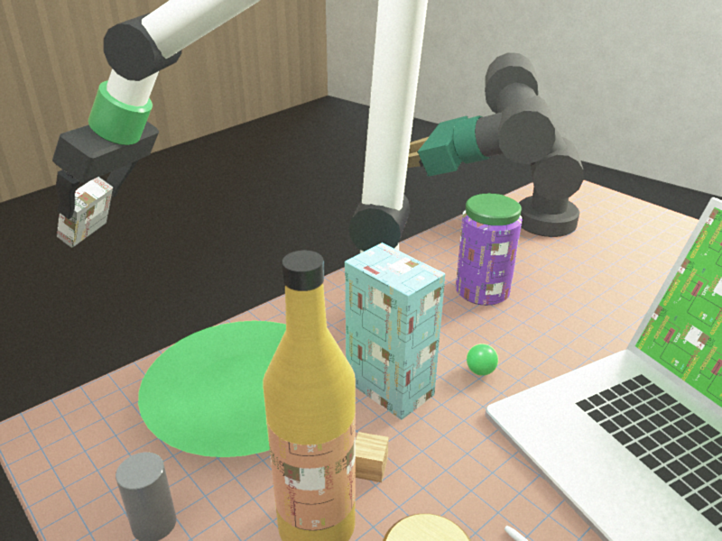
Q1. I'd like the distance from the camera to the surface at (367, 442).
A1. 660 mm.

Q2. I'd like the distance from the camera to the ball at (482, 360).
A2. 775 mm.

Q3. I'd like the distance from the camera to the box at (393, 327).
A3. 676 mm.

Q4. I'd like the distance from the camera to the plate at (212, 389).
A4. 769 mm.

Q5. I'd like the distance from the camera to the cylinder at (146, 496).
A5. 563 mm.

Q6. I'd like the distance from the camera to the surface at (252, 461).
A6. 680 mm.

Q7. For this image, determine the depth of the surface at (478, 243).
A7. 875 mm.

